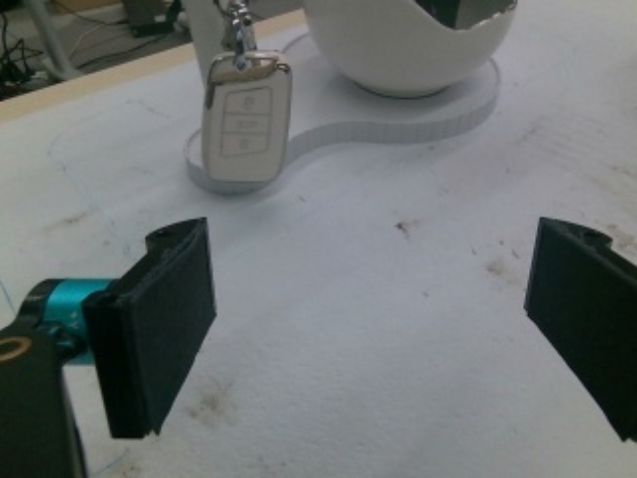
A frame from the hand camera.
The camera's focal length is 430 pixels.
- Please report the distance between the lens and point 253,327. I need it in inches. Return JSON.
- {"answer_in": 7.3}
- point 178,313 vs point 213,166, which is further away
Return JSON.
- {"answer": "point 213,166"}
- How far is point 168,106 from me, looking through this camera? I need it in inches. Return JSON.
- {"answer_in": 12.2}
